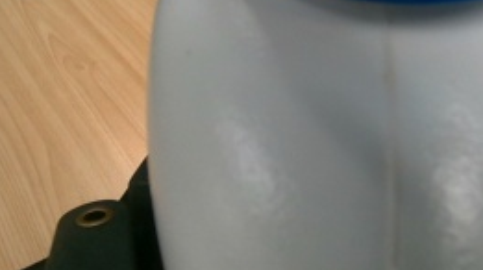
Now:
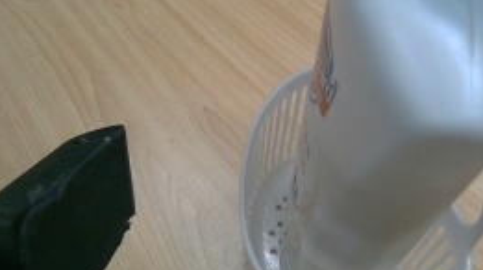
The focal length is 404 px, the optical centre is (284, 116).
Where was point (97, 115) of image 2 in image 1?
[51, 191]
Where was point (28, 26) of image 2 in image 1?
out of view
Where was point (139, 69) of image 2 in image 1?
[97, 138]
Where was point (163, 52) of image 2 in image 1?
[122, 119]
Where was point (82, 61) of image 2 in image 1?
[38, 131]
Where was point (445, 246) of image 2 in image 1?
out of view
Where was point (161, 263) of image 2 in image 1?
out of view
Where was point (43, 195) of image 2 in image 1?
on the gripper
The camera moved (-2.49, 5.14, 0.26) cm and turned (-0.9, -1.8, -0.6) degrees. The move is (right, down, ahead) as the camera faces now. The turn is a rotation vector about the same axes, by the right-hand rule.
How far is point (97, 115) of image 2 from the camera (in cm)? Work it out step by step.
Same point in image 1: (51, 191)
Lens distortion: small
Without the rotation = (51, 191) rotated by (0.9, 1.8, 0.6) degrees = (67, 181)
Disparity in y = 181 − 115 = 66 px
Pixels from centre = 181 − 116 = 65 px
Depth = (focal length × move down − pixels from centre × move ahead) / disparity = (404 × 5.14 − 65 × 0.26) / 66 = (2076.56 − 16.9) / 66 = 2059.66 / 66 = 31.2 cm
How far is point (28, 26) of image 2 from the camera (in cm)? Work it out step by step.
Same point in image 1: out of view, so can't triangulate
Depth by eye ≈ 36.4 cm
